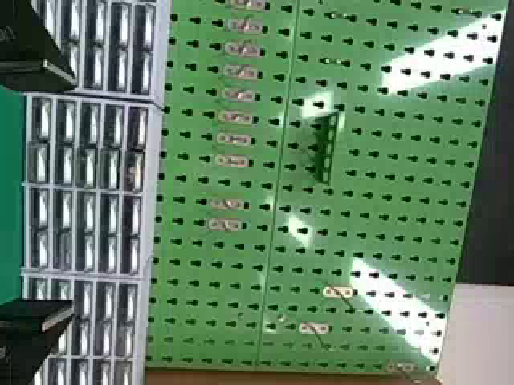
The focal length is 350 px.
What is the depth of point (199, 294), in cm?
83.6
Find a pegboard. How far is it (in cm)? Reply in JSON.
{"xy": [307, 291], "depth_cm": 85.8}
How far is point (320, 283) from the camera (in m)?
0.858
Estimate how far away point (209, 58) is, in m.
0.766
